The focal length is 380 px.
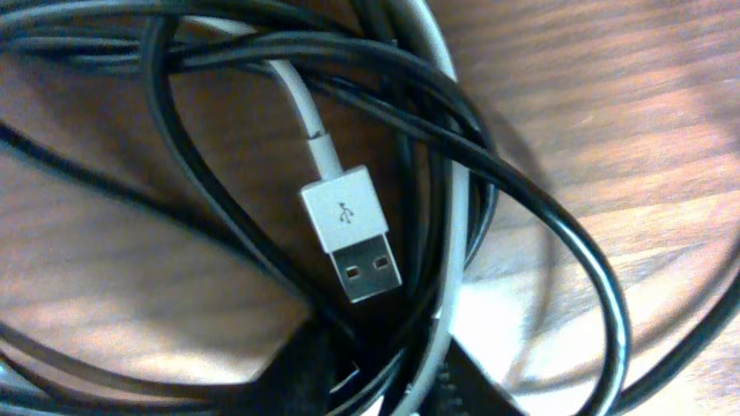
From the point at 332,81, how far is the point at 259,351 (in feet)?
0.226

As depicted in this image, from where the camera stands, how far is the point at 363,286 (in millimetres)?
80

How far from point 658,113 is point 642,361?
68 millimetres

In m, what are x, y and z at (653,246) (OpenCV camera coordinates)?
(0.071, 0.010, 0.094)

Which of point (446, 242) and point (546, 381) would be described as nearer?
point (446, 242)

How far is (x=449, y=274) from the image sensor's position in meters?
0.076

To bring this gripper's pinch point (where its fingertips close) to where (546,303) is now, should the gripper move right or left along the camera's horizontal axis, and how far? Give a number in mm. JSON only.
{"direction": "right", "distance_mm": 46}

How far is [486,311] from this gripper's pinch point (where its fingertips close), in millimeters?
31

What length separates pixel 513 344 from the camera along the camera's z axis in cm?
10.0

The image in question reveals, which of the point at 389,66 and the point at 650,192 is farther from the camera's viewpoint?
the point at 650,192

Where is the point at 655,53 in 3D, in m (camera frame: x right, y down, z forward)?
(0.062, -0.034, 0.081)

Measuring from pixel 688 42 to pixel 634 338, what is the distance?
7.5 centimetres

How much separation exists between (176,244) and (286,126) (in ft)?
0.124

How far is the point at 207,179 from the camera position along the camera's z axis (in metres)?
0.076

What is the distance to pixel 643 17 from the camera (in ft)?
0.259

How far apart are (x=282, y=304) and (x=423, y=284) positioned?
3.6 cm

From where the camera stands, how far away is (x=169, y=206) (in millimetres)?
84

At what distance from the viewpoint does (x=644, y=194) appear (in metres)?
0.090

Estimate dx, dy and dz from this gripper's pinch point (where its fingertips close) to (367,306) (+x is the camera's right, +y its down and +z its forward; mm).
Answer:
(0, -11, -10)

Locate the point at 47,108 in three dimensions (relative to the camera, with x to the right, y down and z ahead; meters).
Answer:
(-0.067, -0.021, 0.077)

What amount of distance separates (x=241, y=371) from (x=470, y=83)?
0.090 meters

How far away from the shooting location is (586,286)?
0.096 meters

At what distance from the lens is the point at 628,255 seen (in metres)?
0.095
